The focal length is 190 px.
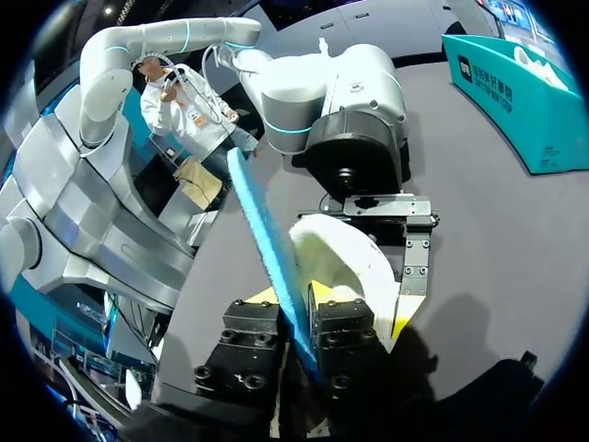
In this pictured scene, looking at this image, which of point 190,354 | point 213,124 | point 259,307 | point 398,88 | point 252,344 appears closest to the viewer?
point 252,344

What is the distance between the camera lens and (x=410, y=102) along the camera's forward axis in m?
0.338

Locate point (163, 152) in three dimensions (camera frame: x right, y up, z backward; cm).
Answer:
(-146.6, 64.9, -167.9)

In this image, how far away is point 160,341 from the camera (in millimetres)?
560

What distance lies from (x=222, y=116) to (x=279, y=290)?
1.234m

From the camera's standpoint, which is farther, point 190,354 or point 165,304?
point 165,304

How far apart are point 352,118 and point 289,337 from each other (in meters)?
0.134

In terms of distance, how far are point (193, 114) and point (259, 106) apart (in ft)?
2.962

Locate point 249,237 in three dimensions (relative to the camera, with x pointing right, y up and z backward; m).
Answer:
(-0.083, -0.043, -0.327)

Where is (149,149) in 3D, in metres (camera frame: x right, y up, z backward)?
(-1.600, 0.672, -1.570)

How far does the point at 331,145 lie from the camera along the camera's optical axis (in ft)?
0.386

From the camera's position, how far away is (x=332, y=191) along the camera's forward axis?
0.539ft

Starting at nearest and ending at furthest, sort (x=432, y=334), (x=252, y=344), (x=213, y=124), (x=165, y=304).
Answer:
(x=252, y=344)
(x=432, y=334)
(x=165, y=304)
(x=213, y=124)

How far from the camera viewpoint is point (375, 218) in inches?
5.98

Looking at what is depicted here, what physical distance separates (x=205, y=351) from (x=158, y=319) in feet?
2.322

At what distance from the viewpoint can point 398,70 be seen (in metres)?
0.503

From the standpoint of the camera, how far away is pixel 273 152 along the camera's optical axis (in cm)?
48.9

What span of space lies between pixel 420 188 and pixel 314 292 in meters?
0.203

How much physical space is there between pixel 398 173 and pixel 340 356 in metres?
0.134

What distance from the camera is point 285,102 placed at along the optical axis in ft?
0.765

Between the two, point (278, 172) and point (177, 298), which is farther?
point (177, 298)

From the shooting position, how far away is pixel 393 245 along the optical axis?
0.194m
